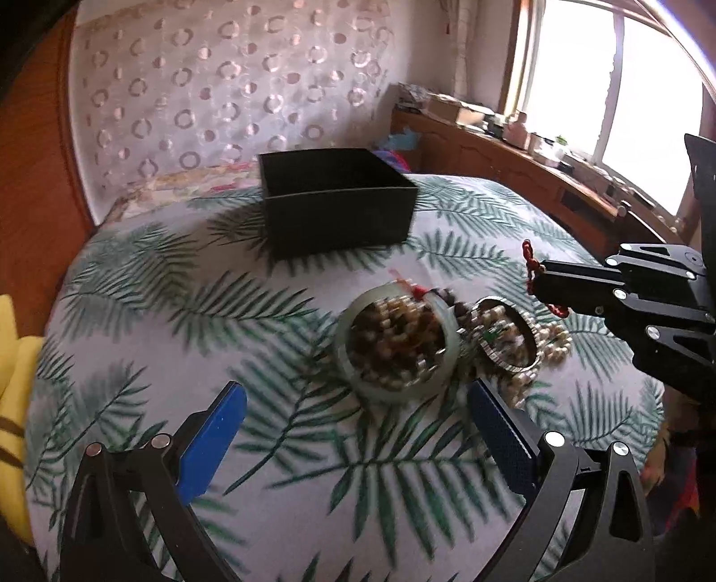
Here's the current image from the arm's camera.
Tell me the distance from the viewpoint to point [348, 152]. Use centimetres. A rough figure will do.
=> ~28 centimetres
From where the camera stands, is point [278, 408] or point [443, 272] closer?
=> Point [278, 408]
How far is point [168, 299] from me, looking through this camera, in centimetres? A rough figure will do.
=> ~18 centimetres
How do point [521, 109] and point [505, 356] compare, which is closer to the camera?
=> Point [505, 356]
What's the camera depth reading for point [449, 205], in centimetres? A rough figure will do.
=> ~33 centimetres
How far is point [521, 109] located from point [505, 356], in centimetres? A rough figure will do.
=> ~217 centimetres
